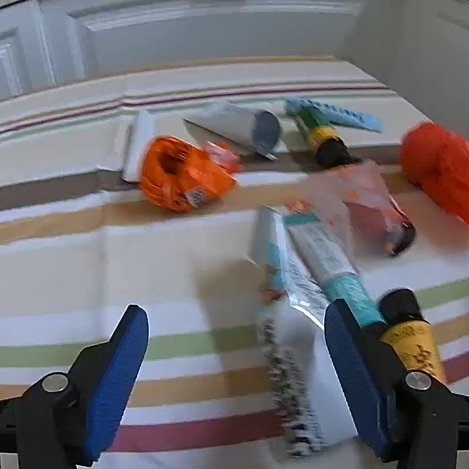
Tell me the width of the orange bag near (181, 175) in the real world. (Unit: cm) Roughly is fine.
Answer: 5
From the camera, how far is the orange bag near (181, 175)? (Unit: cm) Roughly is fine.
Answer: 19
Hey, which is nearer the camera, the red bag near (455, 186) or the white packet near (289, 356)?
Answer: white packet
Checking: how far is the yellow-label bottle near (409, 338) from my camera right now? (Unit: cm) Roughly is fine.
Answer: 12
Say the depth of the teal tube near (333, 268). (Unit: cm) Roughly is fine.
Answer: 16
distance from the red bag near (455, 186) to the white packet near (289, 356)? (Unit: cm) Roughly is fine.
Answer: 15
